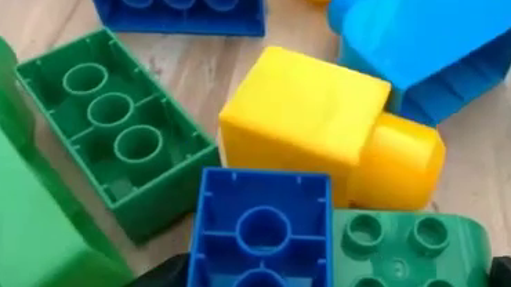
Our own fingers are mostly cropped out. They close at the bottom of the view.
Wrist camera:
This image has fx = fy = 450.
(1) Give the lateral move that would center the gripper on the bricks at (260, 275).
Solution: 1.9 cm to the left
